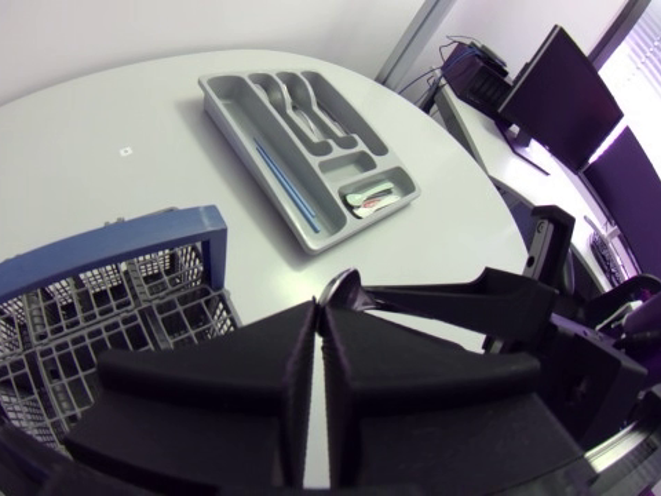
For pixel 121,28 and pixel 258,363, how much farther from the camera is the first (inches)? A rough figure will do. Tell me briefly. Behind pixel 258,363, at a greater camera distance, sits pixel 121,28, by 13 in.
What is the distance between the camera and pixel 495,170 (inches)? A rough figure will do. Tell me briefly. In this image, the depth of pixel 495,170 is roughly 35 in.
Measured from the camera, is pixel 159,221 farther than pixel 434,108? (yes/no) No
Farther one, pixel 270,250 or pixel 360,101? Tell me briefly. Checking pixel 270,250 against pixel 360,101, the farther from the camera turns out to be pixel 360,101.
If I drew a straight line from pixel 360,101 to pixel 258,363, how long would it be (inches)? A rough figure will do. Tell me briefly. Measured point to point, pixel 360,101 and pixel 258,363 are 31 in apart.
